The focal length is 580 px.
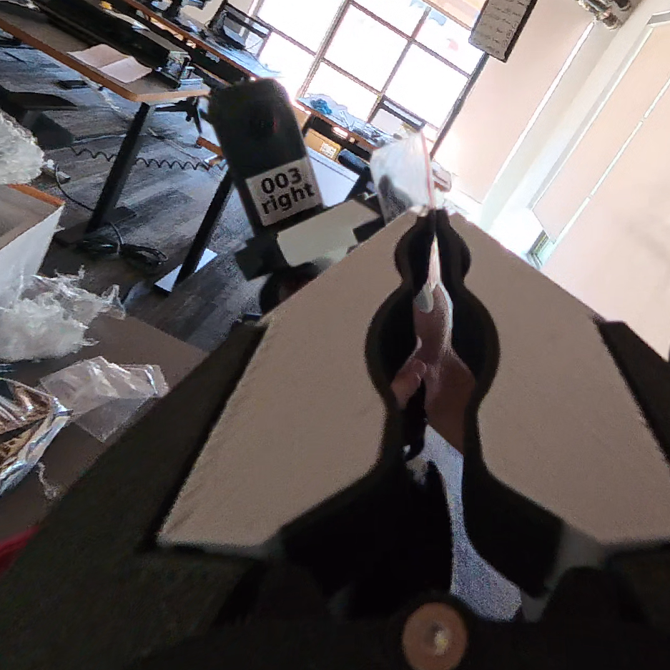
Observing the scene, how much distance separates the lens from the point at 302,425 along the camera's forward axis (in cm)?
8.1

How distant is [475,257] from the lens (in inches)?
4.25

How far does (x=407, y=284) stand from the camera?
0.340 ft

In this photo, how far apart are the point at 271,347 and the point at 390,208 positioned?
0.080 m

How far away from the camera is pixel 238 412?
0.278 ft

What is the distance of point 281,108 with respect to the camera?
1.058ft

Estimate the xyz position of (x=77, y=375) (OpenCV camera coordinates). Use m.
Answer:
(-0.187, 0.025, 0.492)

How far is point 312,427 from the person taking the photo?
0.081m

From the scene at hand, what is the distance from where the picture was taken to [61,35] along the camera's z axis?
2.395 metres

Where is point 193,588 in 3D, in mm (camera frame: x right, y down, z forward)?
(-13, 25, 66)

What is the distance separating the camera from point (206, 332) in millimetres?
2588

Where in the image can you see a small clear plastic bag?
(402, 174)
